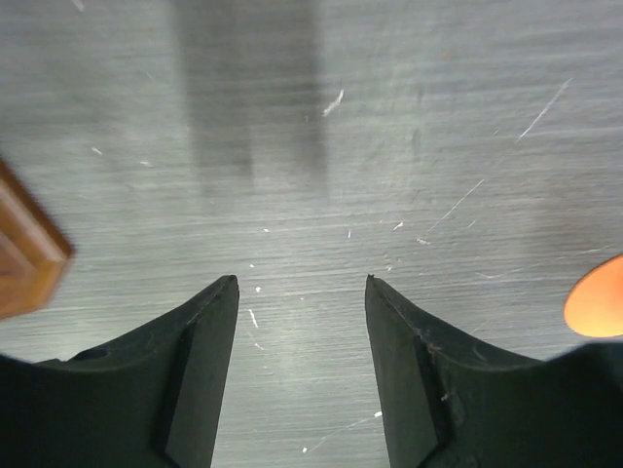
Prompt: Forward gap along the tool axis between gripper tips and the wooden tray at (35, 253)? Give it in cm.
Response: Roughly 3.1 cm ahead of the tips.

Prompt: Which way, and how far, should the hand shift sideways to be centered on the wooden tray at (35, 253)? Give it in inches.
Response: Maybe 5.1 in to the left.

